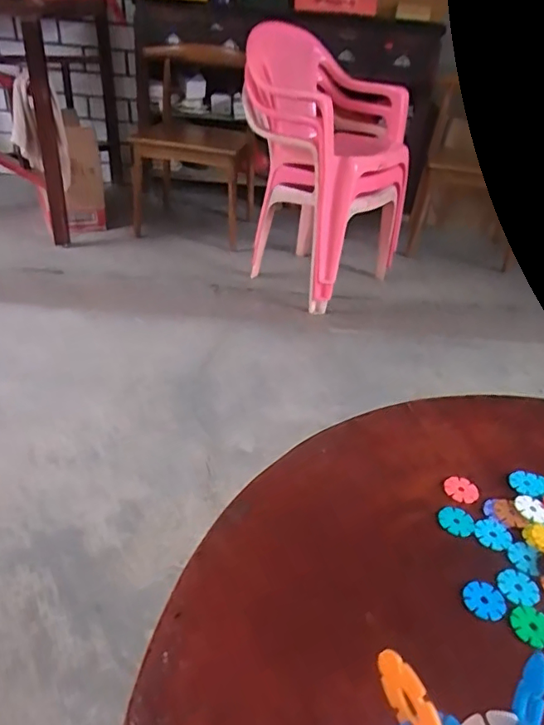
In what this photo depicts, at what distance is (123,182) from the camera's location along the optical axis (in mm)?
2696

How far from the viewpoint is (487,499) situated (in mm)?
515

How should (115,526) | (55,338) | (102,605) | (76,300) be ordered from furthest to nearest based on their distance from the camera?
(76,300) → (55,338) → (115,526) → (102,605)

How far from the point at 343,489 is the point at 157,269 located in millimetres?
1582

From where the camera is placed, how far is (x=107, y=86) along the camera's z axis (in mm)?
2410

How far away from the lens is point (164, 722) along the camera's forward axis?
13.26 inches

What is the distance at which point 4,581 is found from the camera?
3.203 feet

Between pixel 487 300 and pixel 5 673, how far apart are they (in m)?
1.813

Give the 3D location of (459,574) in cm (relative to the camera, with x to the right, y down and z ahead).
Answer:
(15.5, 17.5, 44.8)

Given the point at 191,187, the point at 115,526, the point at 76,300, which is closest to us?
the point at 115,526

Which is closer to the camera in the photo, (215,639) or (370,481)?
(215,639)

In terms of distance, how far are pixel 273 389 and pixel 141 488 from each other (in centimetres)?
47.8

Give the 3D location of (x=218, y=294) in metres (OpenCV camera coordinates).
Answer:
(-0.186, -0.238, 1.887)

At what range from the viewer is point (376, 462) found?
54.4 centimetres

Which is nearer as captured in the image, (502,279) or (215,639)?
(215,639)

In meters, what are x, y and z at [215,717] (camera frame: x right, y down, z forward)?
(-0.036, 0.225, 0.344)

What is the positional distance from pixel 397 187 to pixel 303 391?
2.607ft

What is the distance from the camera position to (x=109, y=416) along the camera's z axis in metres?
1.402

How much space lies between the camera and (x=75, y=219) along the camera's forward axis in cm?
208.9

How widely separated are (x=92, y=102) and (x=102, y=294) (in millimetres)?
1182

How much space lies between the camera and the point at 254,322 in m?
1.784

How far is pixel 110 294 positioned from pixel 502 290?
1.424 metres

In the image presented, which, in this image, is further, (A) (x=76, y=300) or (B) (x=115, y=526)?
(A) (x=76, y=300)
